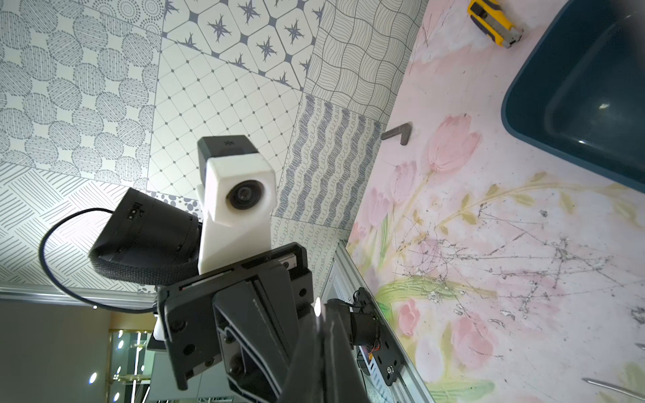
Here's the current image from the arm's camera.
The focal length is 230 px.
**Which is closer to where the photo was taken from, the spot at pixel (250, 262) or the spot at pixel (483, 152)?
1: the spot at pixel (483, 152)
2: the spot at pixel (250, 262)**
2: the spot at pixel (250, 262)

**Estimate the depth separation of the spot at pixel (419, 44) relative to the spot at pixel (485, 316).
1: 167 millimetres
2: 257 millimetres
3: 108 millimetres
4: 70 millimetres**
2: 257 millimetres

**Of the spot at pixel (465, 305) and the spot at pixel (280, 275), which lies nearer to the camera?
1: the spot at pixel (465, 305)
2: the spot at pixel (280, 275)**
2: the spot at pixel (280, 275)

